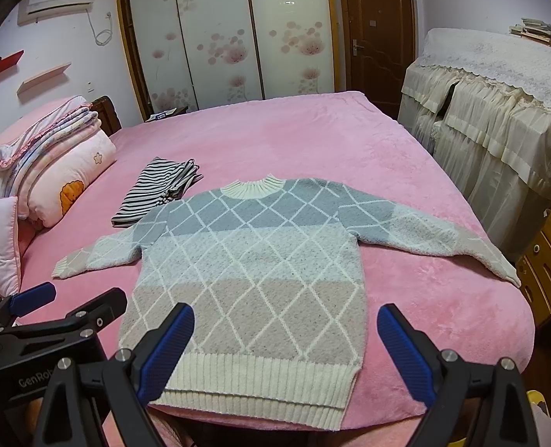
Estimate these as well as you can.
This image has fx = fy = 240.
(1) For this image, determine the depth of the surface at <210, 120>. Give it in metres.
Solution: Around 1.352 m.
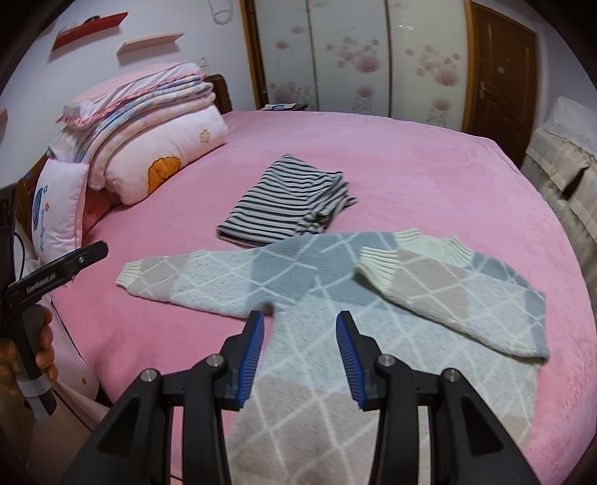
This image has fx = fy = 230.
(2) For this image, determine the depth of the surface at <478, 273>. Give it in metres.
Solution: Around 0.330 m.
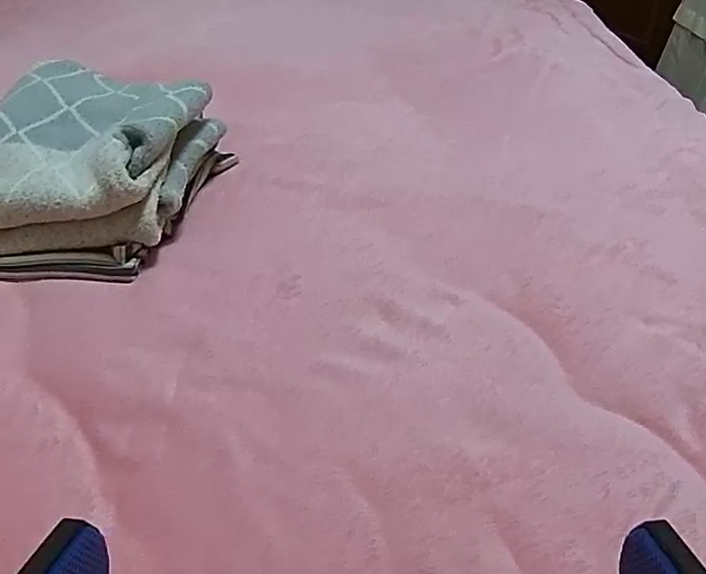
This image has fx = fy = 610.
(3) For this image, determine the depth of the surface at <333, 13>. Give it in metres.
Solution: Around 1.265 m.
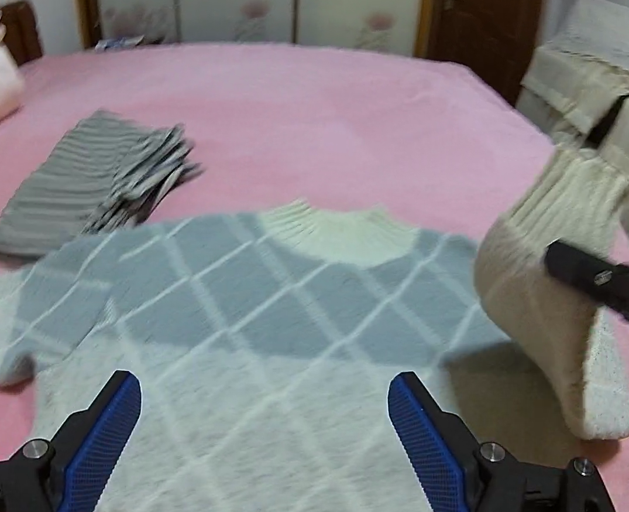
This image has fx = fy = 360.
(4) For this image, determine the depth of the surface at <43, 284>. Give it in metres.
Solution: Around 0.283 m.
